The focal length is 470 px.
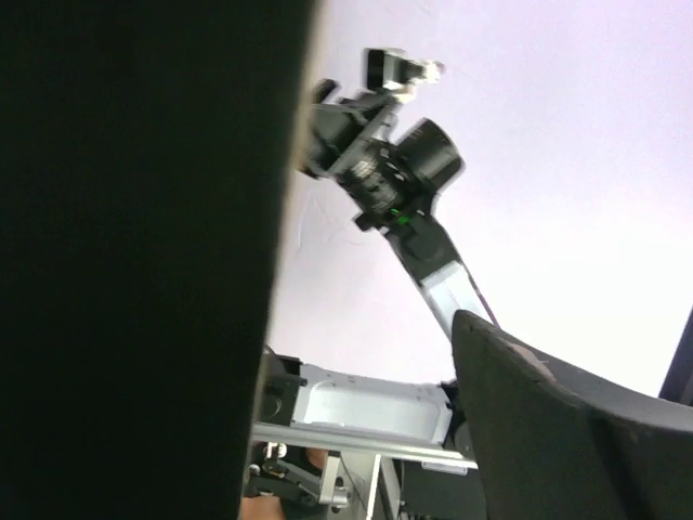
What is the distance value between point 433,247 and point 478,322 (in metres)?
0.391

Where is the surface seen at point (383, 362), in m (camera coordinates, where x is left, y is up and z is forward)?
(-0.072, -0.202, 0.929)

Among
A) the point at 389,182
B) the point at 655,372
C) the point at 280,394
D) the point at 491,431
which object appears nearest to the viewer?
the point at 491,431

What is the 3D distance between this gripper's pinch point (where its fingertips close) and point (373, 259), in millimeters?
720

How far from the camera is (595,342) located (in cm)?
95.2

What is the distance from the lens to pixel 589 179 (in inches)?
33.73

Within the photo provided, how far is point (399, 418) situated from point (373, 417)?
32mm

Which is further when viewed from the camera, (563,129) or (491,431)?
(563,129)

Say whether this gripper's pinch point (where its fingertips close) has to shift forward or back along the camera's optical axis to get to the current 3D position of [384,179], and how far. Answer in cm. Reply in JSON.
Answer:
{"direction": "forward", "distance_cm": 34.4}

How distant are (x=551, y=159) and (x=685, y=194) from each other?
0.266 m

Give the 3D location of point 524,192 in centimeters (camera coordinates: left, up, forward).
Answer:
(-31.8, 12.1, 85.6)

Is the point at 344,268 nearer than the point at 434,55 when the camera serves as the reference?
No

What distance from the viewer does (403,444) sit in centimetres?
57.6

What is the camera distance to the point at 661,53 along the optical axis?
0.808 m

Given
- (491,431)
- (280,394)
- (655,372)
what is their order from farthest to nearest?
(655,372), (280,394), (491,431)

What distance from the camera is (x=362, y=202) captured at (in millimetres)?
501

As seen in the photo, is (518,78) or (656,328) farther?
(656,328)

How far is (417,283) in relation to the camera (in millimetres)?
530

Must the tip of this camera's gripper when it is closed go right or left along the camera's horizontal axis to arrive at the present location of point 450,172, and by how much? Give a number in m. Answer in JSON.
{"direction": "right", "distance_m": 0.123}

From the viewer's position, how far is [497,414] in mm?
111

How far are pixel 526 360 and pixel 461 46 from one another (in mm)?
790

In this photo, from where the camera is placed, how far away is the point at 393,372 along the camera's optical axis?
3.075 feet

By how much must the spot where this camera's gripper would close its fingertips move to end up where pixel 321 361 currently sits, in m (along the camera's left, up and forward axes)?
(0.041, -0.179, 0.765)

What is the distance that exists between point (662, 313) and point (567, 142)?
1.326 ft

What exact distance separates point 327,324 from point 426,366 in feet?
0.724

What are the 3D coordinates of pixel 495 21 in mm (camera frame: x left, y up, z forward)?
(-242, 390, 774)

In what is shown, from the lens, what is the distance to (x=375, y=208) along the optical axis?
1.655ft
